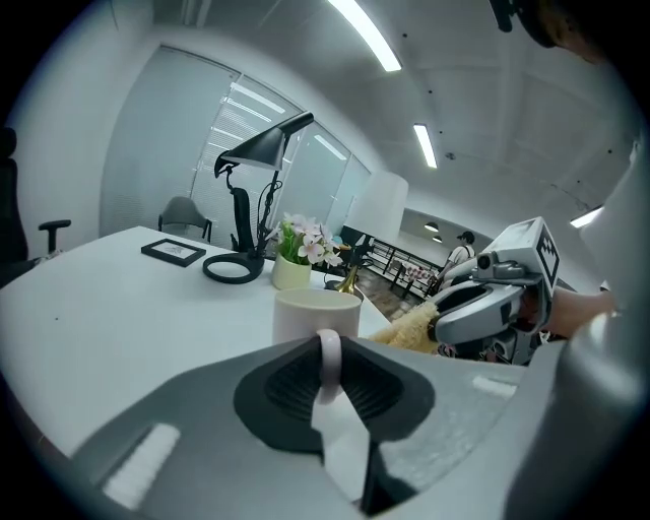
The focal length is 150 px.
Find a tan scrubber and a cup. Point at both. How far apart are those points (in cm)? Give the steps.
Tan scrubber: pixel (407, 333), depth ~ 11.5 cm
Cup: pixel (303, 311), depth ~ 11.4 cm
Offset in the image plane ~ 9.0 cm
Depth offset = 11.5 - 11.4 = 0.1 cm
Total distance = sqrt(offset in the image plane**2 + depth offset**2) = sqrt(9.0**2 + 0.1**2) = 9.0 cm
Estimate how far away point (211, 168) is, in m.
1.288
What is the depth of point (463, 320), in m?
0.095
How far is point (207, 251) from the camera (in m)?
0.413
